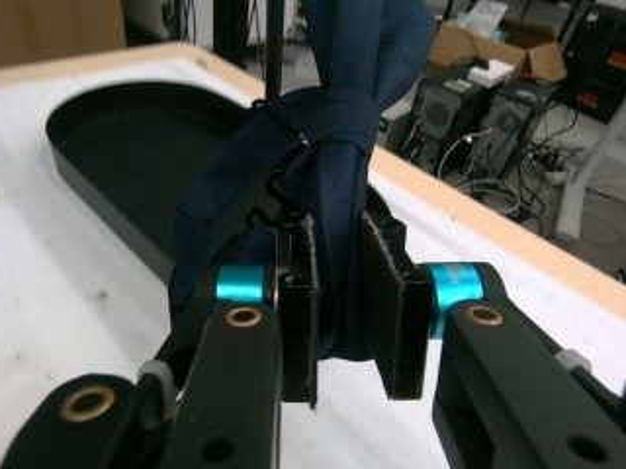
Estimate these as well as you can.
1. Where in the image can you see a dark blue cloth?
(349, 96)
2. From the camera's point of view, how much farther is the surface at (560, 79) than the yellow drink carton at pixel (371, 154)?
I can't spot any yellow drink carton.
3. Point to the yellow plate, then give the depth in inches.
I don't see a yellow plate.
